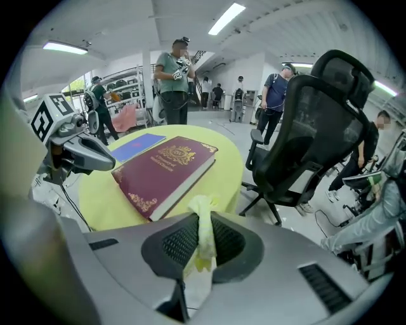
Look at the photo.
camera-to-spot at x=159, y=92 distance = 110 cm
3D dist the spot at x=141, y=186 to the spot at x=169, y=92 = 134 cm
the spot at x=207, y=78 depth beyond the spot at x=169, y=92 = 269 cm
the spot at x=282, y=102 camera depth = 126 cm
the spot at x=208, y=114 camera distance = 381 cm
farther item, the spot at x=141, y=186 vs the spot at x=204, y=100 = The spot at x=204, y=100
